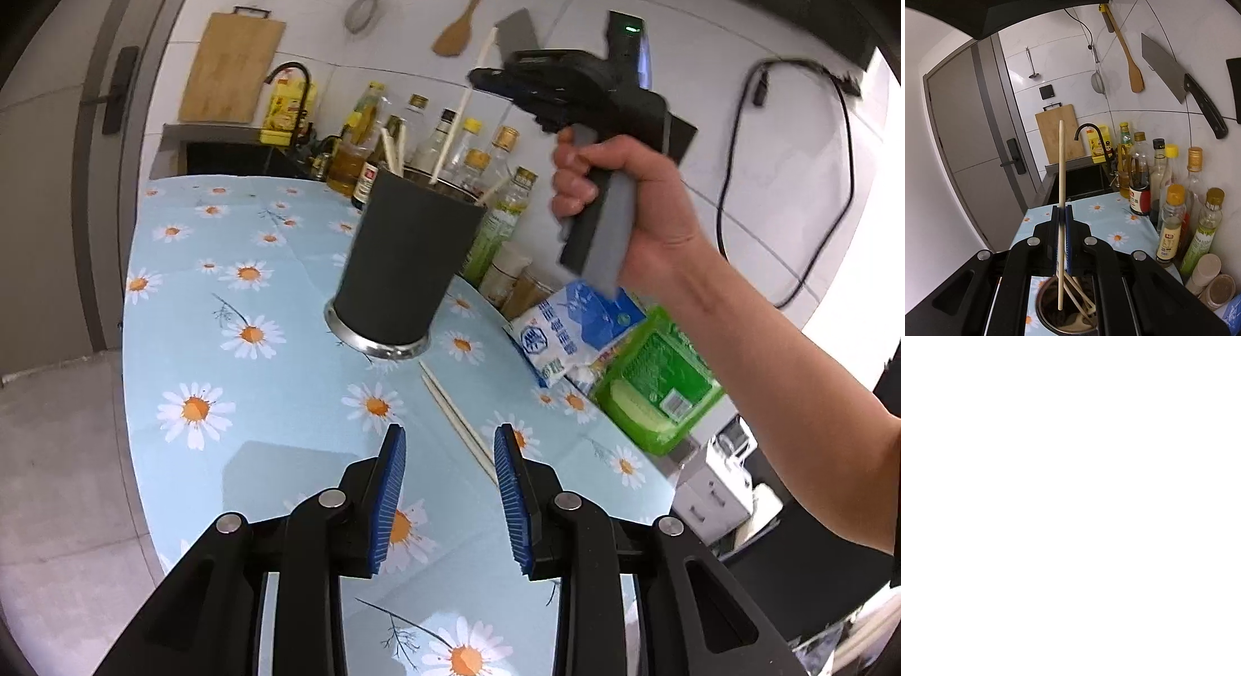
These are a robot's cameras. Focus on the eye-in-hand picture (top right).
Input: The surface at (1084, 143) or the surface at (1076, 241): which one is farther away from the camera?
Output: The surface at (1084, 143).
Input: The surface at (1129, 222) or the surface at (1020, 122): which one is farther away from the camera?
Output: The surface at (1020, 122).
Input: The surface at (1103, 238) or the surface at (960, 179): which one is farther away from the camera?
Output: The surface at (960, 179).
Input: camera to the surface at (1194, 214) distance pls
Give it in millimeters.
Output: Approx. 224 mm.
Input: What's the spatial distance between the surface at (960, 179) and the surface at (1020, 122) in millimeters?
Output: Approx. 826 mm.
Input: How far is the surface at (1084, 143) away from the surface at (1194, 214) in millimeters?
Output: Approx. 899 mm.
Input: The surface at (1129, 222) and the surface at (1103, 238): distance in millimeters?
Output: Approx. 101 mm.
